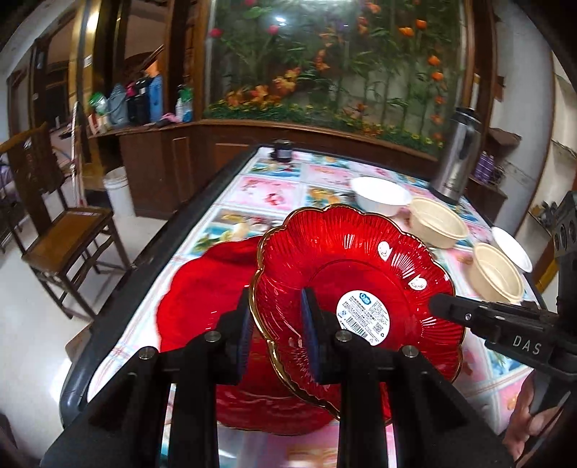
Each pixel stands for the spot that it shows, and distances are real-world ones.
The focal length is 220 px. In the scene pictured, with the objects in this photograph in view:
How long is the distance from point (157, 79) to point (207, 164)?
2.542ft

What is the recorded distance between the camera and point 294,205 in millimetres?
414

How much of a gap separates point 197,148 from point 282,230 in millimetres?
1475

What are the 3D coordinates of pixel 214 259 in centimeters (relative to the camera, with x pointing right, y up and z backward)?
(-7.8, -2.9, -26.9)

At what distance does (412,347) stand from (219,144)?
1501 millimetres

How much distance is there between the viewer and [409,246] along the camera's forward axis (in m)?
0.170

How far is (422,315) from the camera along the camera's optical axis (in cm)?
14.3

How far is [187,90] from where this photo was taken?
3.703 ft

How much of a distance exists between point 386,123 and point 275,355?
154.1cm

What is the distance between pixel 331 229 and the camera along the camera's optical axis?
0.554ft

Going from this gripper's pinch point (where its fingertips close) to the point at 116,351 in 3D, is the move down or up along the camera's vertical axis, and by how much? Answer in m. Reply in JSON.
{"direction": "down", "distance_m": 0.082}

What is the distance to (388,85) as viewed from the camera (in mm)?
1049

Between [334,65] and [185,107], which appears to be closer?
[334,65]

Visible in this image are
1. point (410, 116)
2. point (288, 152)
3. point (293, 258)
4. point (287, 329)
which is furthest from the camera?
point (410, 116)

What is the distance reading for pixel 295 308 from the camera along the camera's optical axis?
12.7cm

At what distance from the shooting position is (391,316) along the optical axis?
14.3 centimetres

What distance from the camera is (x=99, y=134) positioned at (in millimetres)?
1183

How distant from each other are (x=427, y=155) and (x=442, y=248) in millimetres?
1252

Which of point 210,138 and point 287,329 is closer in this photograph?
point 287,329

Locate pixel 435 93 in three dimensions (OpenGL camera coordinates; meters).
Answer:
(1.076, 0.965, -0.983)

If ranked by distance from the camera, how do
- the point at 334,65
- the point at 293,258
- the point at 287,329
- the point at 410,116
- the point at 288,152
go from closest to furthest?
the point at 287,329, the point at 293,258, the point at 288,152, the point at 334,65, the point at 410,116

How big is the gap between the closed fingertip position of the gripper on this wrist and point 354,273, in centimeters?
6.8

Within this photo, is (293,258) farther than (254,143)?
No

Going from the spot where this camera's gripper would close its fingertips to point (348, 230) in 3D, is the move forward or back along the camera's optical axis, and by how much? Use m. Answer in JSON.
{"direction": "forward", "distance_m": 0.043}

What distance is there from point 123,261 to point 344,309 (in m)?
1.201

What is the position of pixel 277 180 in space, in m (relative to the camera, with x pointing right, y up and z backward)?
(0.001, 0.124, -0.495)

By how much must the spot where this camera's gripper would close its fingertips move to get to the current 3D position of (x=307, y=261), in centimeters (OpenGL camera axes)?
(2.1, 1.7, -2.2)
